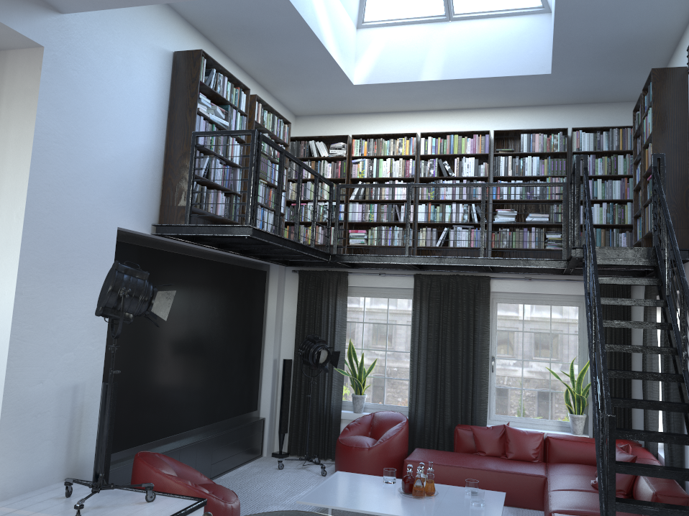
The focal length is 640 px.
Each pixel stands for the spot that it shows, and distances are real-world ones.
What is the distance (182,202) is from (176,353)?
62.0 inches

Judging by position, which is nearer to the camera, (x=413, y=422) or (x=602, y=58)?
(x=602, y=58)

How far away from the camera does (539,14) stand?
6921 millimetres

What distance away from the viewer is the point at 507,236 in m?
7.55

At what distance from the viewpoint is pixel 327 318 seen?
8.24 meters

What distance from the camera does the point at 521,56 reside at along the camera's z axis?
6.93m

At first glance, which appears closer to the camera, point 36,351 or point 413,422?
point 36,351

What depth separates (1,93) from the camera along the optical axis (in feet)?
14.3

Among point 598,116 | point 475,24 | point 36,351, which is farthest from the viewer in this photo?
point 598,116

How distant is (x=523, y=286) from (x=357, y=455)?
280 cm

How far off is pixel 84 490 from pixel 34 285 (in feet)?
4.77

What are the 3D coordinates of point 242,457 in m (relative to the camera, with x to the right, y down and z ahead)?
(-1.20, 2.34, 7.57)

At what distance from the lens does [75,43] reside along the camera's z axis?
4589 millimetres

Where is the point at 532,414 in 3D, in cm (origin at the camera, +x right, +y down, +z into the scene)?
(224, 186, 766)

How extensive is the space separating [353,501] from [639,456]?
2.88 metres

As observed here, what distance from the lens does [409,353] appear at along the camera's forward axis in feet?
26.7

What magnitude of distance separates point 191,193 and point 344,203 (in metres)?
2.35

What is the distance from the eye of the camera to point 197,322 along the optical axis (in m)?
6.63

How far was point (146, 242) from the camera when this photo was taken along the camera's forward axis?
18.7ft

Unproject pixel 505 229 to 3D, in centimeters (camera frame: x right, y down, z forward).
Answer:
(192, -34, 755)

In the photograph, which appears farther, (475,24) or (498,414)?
(498,414)

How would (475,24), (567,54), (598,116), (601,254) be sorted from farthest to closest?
(598,116)
(475,24)
(567,54)
(601,254)

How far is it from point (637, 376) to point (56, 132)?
438 centimetres
